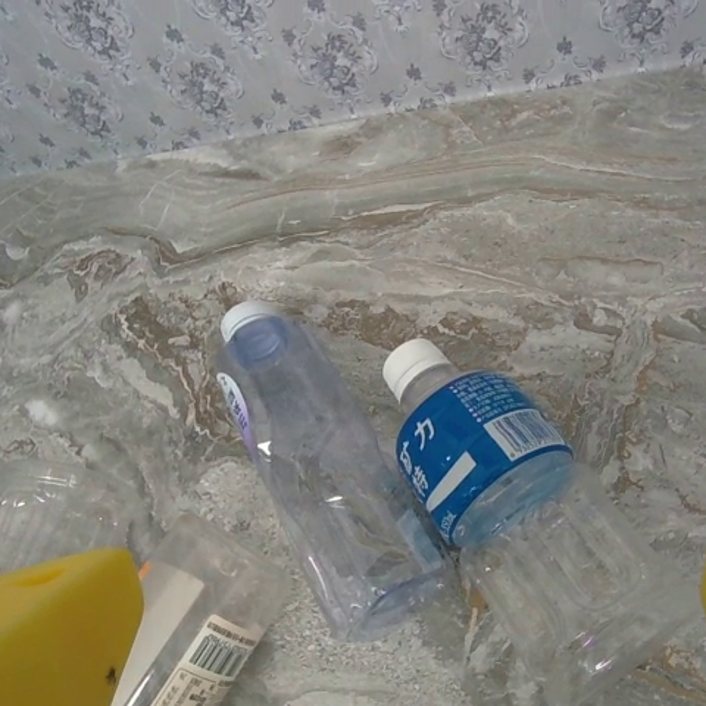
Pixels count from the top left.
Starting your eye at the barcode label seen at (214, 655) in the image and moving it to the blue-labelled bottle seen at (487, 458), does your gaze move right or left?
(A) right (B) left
(A)
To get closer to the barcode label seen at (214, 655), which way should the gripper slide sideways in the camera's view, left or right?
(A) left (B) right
(A)
